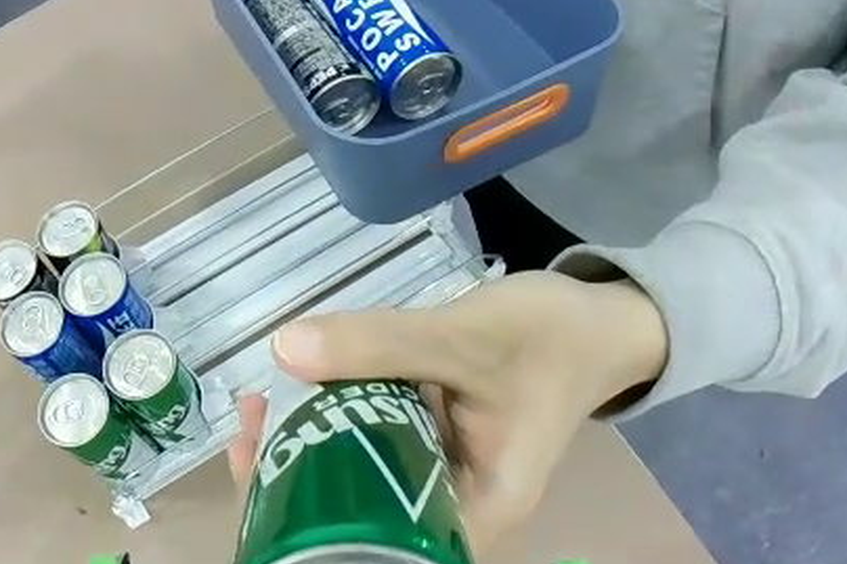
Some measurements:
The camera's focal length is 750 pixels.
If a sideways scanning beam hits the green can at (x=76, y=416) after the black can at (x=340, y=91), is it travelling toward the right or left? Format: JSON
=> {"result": "left"}
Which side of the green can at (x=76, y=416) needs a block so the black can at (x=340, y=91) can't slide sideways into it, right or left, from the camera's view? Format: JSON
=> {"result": "right"}
